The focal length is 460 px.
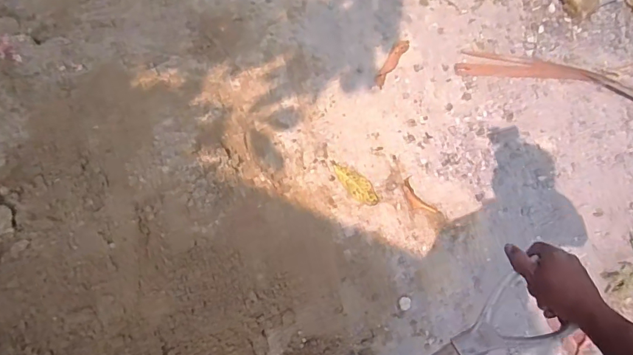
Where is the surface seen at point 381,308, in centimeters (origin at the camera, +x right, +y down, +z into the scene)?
(20.3, 40.6, 139.0)

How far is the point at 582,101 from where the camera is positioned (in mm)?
1464

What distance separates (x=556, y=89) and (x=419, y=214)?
0.646 metres

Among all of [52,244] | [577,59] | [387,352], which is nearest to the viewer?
[52,244]

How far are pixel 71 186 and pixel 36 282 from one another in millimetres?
265

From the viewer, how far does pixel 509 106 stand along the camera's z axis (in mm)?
1516

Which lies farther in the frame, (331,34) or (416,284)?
(331,34)

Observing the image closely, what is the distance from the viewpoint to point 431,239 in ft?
4.687

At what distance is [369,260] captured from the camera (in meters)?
1.427

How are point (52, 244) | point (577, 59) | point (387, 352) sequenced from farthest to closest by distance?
point (577, 59) > point (387, 352) > point (52, 244)

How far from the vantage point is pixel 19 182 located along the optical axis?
4.166 feet

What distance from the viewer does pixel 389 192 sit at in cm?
147.0

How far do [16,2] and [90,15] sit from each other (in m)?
0.201

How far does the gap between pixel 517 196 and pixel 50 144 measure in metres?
1.401

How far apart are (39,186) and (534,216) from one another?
1449mm

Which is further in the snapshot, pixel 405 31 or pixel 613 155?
pixel 405 31

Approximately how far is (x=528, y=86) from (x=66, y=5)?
1519mm

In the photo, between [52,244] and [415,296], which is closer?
[52,244]

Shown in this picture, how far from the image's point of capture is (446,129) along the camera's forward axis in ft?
5.056

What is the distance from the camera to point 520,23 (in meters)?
1.593

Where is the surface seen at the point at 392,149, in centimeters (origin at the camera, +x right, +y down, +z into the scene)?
(25.9, -9.5, 152.1)

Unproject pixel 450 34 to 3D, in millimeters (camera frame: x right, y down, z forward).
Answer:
(489, -516, 1620)

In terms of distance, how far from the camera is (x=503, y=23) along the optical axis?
1.607 m
